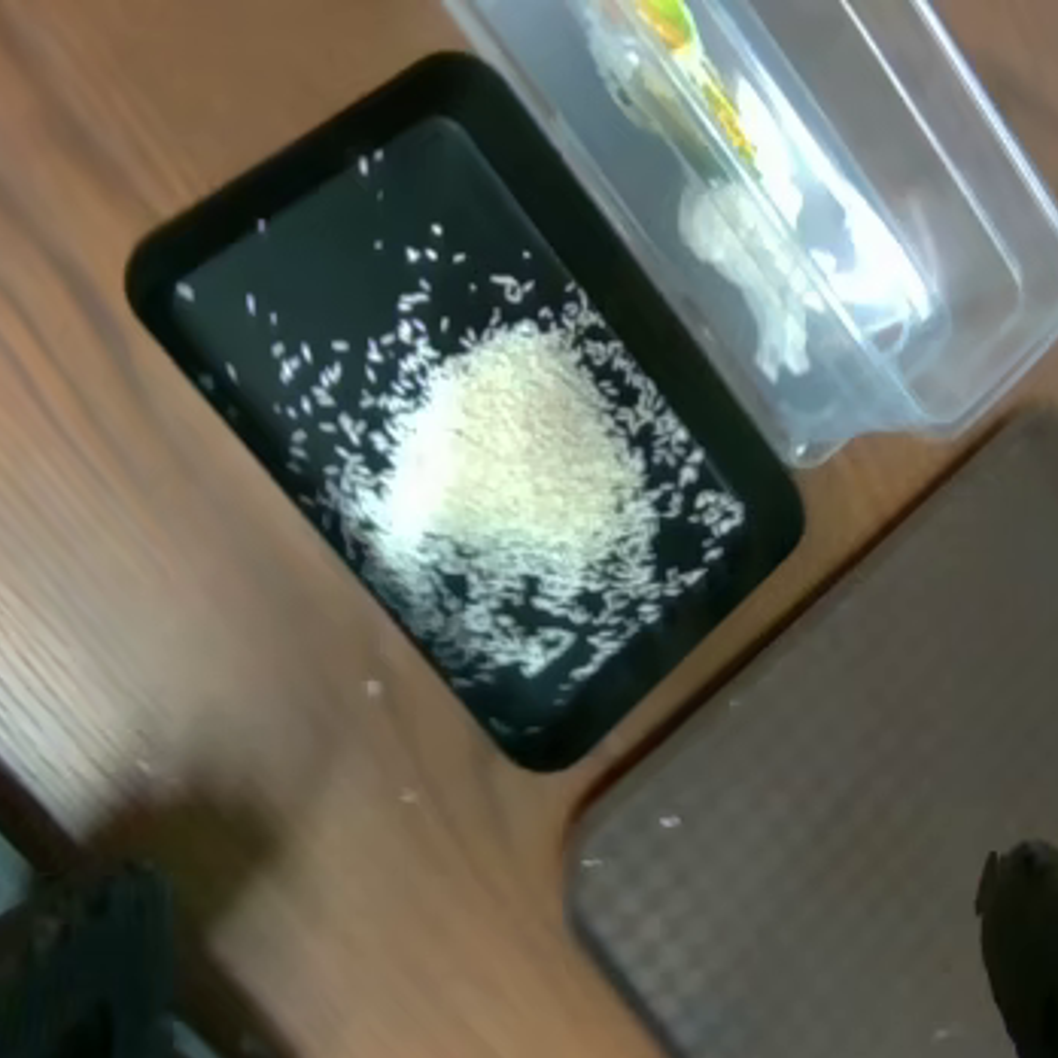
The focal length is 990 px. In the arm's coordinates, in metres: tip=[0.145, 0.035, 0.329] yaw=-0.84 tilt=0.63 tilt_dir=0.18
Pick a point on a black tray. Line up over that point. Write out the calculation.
Black tray: pixel (262, 272)
Going straight down, the gripper lands at: (275, 680)
Offset right in the image: about -0.011 m
Offset up in the image: about 0.170 m
Image right, in the arm's axes = (cos(yaw), sin(yaw)) = (cos(-0.84), sin(-0.84)) = (0.667, -0.745)
Image up, in the arm's axes = (-sin(yaw), cos(yaw)) = (0.745, 0.667)
Move = offset right * image right + offset up * image up = -0.011 * (0.667, -0.745) + 0.170 * (0.745, 0.667) = (0.119, 0.122) m
Target = tip + move = (0.145, 0.035) + (0.119, 0.122) = (0.264, 0.157) m
Distance to move = sqrt(0.119^2 + 0.122^2) = 0.170 m
Lined up already (within 0.02 m)? 0.170 >= 0.02, so no
